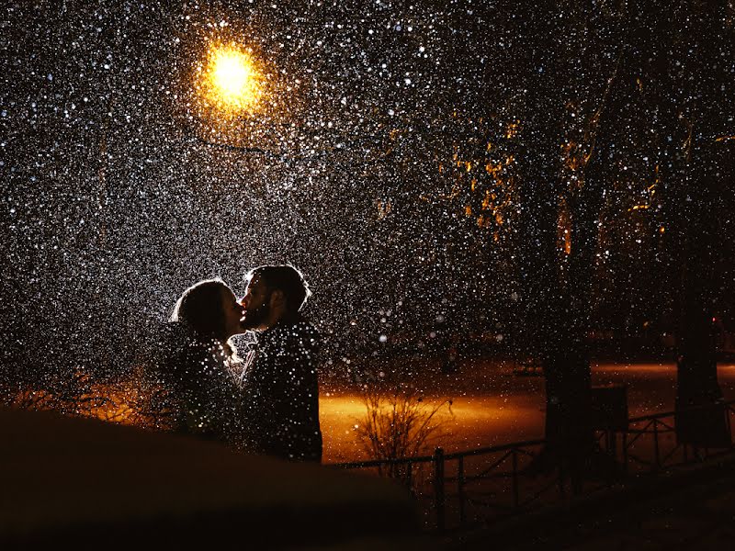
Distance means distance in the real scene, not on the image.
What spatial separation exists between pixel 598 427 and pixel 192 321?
6.68m

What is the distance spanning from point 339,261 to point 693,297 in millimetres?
24321

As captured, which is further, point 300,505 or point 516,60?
point 516,60

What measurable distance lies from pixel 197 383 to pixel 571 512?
5415mm

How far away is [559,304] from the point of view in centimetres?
800

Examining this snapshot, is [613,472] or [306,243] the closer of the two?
[613,472]

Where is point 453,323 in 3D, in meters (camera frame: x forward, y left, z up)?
(33.97, -4.74, -2.66)

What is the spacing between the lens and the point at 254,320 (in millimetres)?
2691

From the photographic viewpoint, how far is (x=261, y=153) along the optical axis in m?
10.4

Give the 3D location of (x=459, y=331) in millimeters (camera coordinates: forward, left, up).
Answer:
(33589, -5044, -3084)

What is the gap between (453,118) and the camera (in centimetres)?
861

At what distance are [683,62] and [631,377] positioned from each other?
16389 mm

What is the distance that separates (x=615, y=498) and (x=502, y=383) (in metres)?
15.4

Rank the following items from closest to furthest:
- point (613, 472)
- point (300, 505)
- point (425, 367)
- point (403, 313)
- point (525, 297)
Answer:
point (300, 505)
point (613, 472)
point (525, 297)
point (425, 367)
point (403, 313)

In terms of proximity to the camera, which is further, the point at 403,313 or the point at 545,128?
the point at 403,313

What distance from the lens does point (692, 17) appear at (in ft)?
31.0

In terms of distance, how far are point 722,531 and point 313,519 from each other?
686 cm

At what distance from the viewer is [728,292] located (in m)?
27.9

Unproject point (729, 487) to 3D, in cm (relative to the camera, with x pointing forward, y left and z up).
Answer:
(770, -458, -267)

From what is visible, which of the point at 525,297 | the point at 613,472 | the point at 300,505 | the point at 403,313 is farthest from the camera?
the point at 403,313

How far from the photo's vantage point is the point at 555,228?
8.05 m

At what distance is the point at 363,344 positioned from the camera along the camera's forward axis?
3726 cm

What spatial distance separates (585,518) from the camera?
21.6 ft
